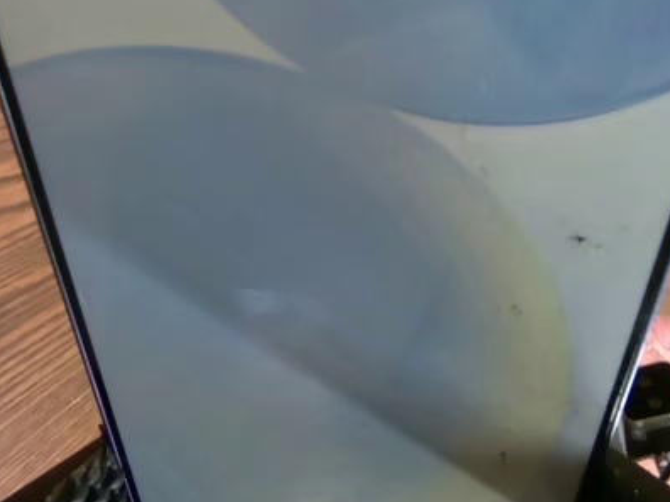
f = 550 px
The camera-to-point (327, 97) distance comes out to 5.7 cm.
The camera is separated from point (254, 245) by 6.5 cm.
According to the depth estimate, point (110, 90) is 5.8 cm from the camera.
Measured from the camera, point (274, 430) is 7.7 cm away.
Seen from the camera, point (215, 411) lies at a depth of 7.6 cm.
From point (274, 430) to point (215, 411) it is 0.9 cm.
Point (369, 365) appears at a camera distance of 7.1 cm.
